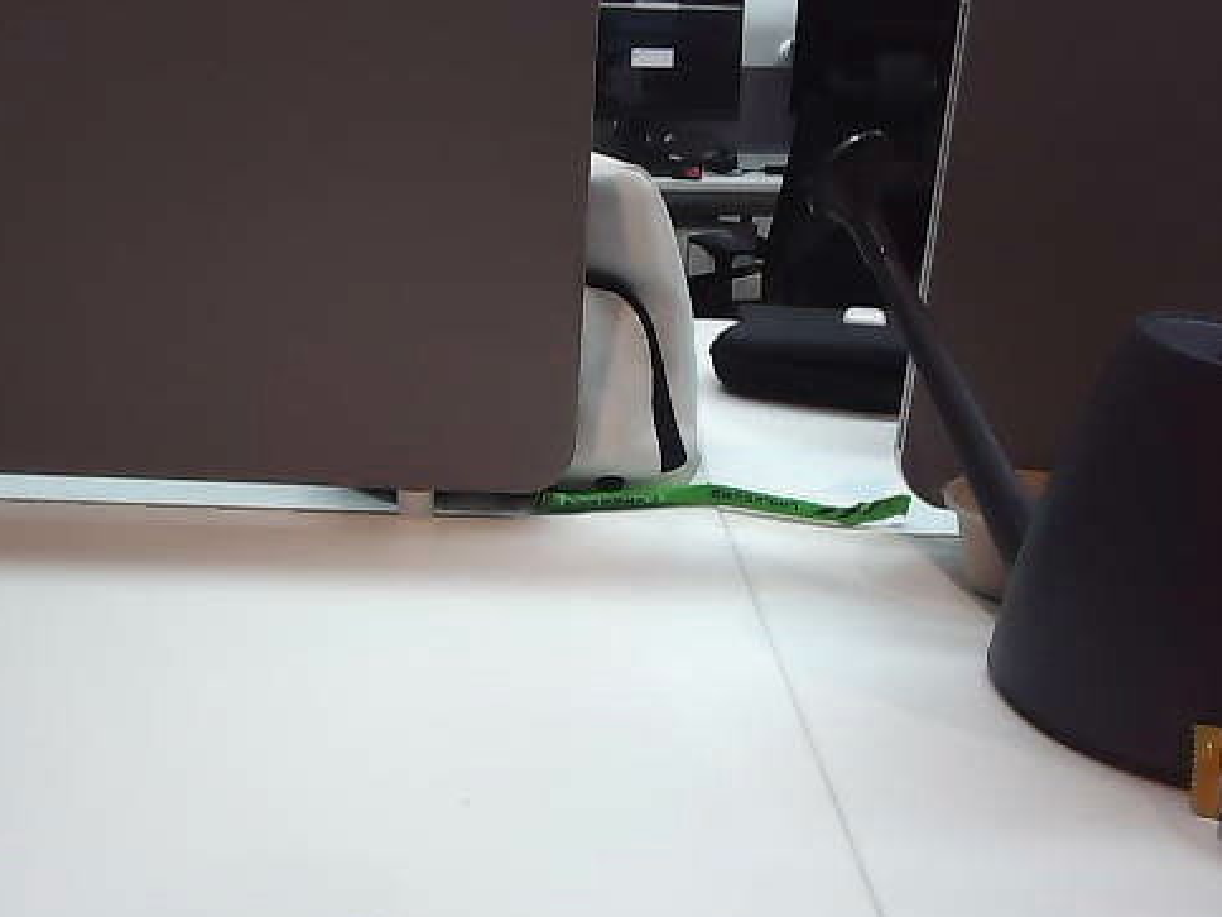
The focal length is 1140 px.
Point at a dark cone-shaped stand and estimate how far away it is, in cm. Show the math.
Position in the image: (1152, 557)
Edges: (1132, 329), (1132, 771)
Span in the image = 771 − 329 = 442 px
Real span ≈ 18.1 cm
Distance from the camera = focal length × real span / span in the image = 1140 × 18.1 / 442 = 46.7 cm
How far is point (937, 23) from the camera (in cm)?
270.4
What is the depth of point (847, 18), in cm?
281.2
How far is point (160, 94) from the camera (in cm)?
64.2
